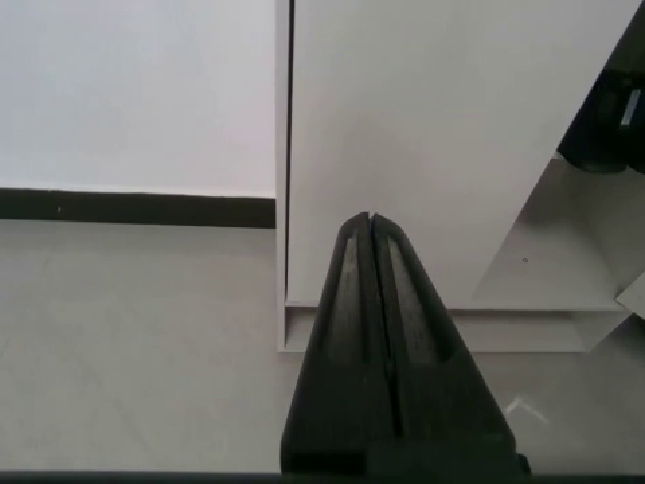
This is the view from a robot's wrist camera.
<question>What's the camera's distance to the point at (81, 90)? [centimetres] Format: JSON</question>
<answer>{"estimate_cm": 58.0}</answer>
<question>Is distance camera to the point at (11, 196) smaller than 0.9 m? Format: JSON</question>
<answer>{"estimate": true}</answer>
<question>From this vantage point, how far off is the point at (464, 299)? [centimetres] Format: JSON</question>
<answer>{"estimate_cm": 53.1}</answer>
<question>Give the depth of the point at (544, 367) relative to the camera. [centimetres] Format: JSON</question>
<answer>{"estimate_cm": 64.2}</answer>
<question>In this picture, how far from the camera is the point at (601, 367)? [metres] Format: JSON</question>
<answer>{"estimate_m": 0.648}</answer>
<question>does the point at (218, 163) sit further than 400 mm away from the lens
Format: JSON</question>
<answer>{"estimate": true}</answer>
